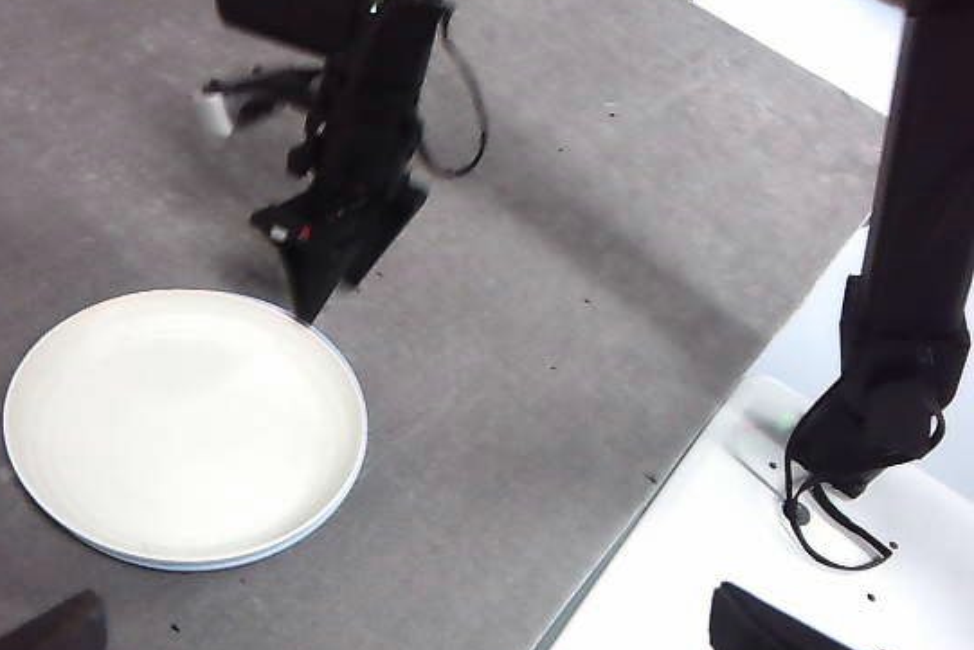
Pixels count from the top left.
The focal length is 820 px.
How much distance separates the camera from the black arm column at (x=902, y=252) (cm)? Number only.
47.6
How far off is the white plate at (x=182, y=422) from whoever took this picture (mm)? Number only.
506
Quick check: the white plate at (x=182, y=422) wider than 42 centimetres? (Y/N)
N
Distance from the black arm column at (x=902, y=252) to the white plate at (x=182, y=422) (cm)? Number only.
43.8
